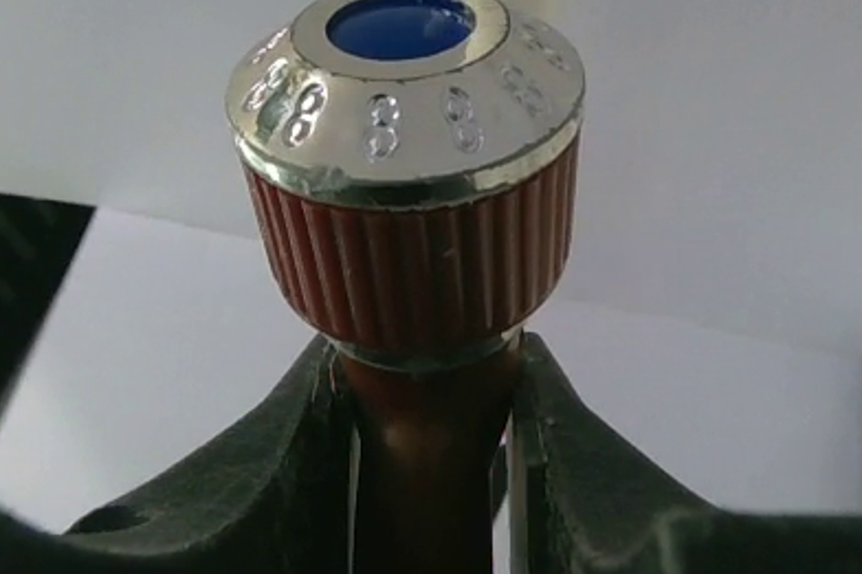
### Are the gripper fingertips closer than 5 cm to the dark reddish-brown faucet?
No.

